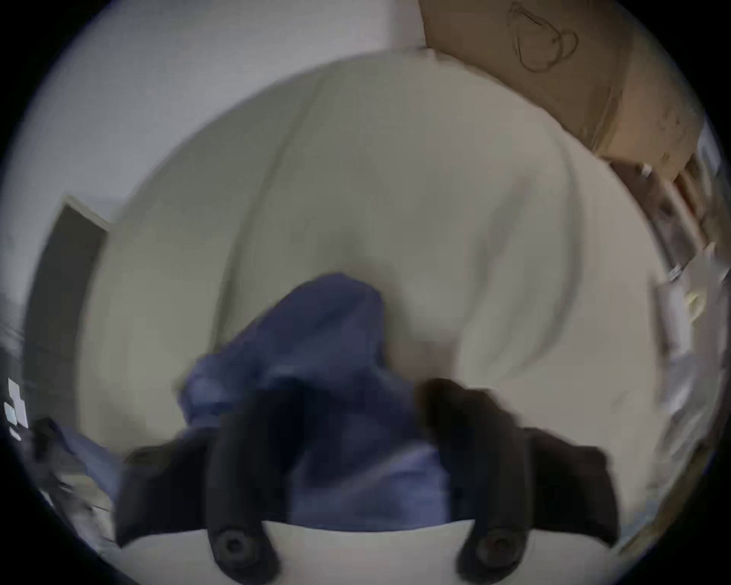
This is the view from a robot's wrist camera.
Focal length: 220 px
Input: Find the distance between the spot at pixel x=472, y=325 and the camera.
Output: 94 millimetres
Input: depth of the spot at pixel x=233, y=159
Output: 190 millimetres
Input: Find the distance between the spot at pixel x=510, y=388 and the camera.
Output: 81 millimetres
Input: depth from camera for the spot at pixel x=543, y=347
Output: 83 millimetres
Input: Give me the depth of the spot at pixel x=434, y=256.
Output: 106 millimetres
